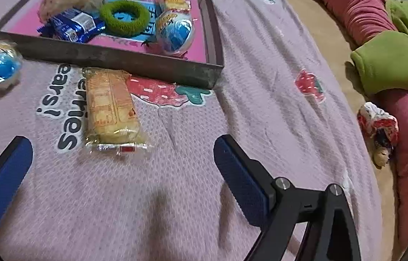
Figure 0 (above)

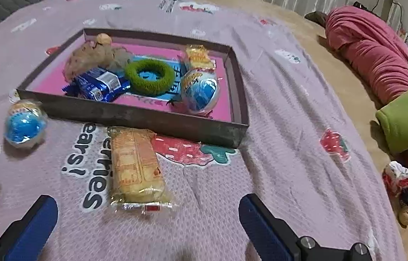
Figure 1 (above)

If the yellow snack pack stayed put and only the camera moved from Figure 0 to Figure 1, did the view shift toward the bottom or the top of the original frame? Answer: the top
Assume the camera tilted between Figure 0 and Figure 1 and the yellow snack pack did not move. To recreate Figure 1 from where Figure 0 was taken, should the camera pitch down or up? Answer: up
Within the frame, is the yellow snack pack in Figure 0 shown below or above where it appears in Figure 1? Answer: above
